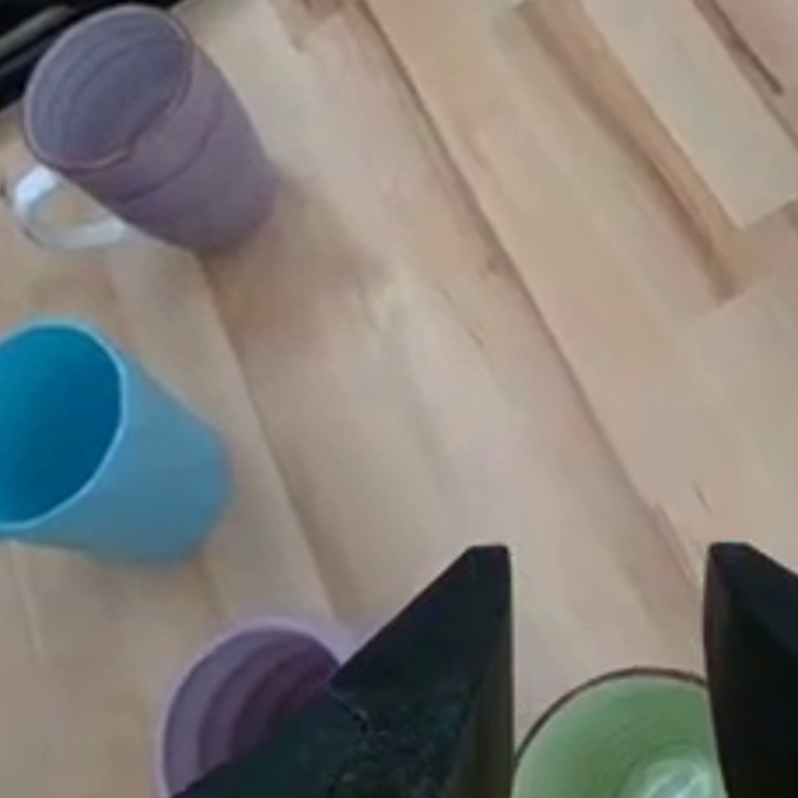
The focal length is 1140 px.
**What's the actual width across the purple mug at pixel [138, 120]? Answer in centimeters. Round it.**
~10 cm

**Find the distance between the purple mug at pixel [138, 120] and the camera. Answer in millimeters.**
~517 mm

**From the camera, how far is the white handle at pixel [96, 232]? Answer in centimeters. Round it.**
~56 cm

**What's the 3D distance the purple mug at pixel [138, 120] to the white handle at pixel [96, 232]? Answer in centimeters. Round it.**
~7 cm

